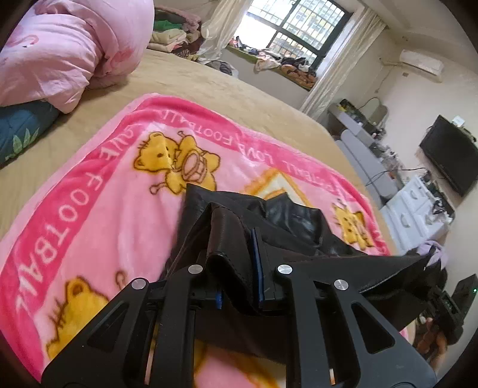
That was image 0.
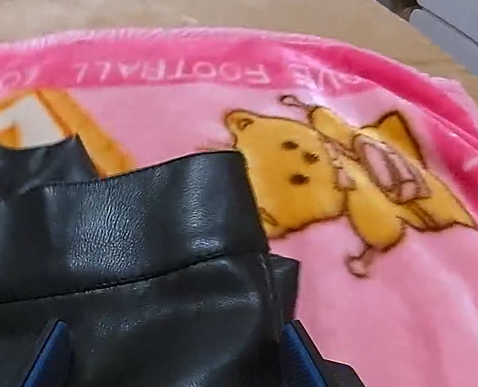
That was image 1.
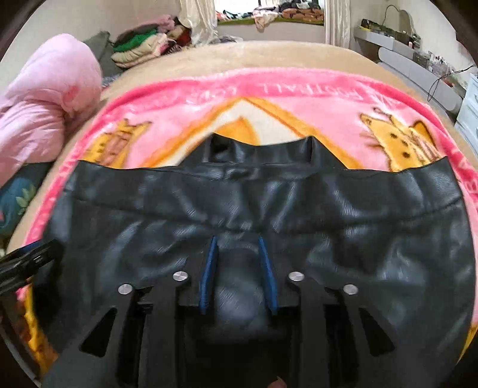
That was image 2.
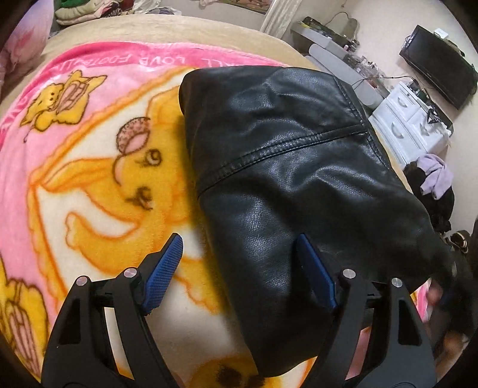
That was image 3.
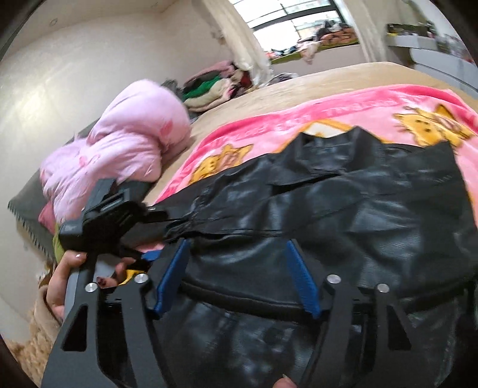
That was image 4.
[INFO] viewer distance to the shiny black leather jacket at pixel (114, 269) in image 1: 5.6 in
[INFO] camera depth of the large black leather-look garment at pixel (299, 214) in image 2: 4.4 in
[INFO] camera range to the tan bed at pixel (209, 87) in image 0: 35.4 in
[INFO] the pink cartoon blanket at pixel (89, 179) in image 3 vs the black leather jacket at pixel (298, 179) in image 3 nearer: the black leather jacket
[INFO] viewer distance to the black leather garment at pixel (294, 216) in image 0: 16.4 in
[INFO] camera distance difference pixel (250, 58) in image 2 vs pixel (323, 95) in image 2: 11.4 in
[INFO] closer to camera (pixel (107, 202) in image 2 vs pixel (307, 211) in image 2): pixel (307, 211) in image 2
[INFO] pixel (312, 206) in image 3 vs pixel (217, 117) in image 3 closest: pixel (312, 206) in image 3
